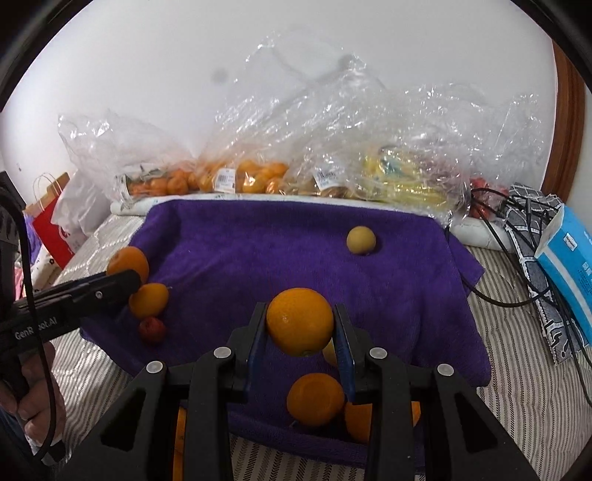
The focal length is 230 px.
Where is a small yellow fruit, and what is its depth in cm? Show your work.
Pixel: (361, 241)
Edges: (361, 225), (361, 255)
Span in the image = 255 − 225 = 30 px
Real span ≈ 2.8 cm
Depth = focal length × real span ÷ span in the image = 230 × 2.8 ÷ 30 = 21.5 cm
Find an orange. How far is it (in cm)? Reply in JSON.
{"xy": [300, 320], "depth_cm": 9.8}
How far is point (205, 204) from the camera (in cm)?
26.4
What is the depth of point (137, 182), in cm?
33.9
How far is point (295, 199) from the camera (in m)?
0.246
